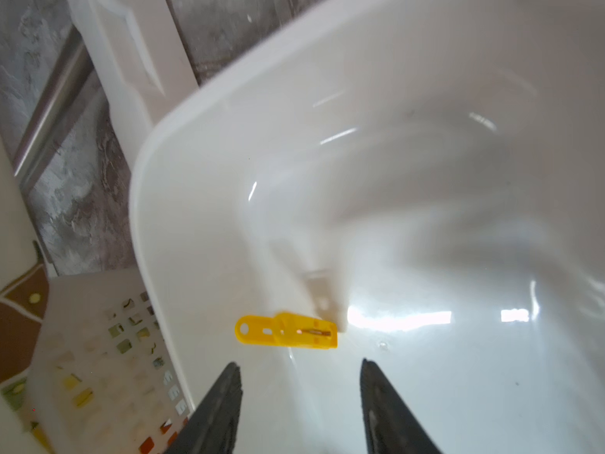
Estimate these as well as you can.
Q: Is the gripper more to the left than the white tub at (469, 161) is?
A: yes
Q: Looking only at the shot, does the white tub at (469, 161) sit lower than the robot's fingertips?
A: no
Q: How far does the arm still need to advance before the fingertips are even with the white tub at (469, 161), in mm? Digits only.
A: 41
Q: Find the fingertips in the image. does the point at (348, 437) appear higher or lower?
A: lower
